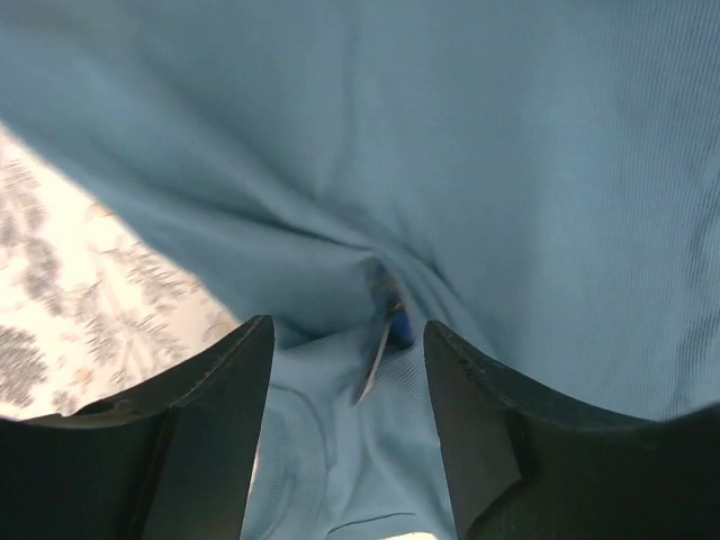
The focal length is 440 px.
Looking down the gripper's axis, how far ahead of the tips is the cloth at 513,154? Around 8.8 centimeters.
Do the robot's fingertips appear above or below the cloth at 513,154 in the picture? Below.
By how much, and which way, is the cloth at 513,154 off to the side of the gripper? 7.5 centimeters to the right.
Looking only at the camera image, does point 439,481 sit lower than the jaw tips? Yes.
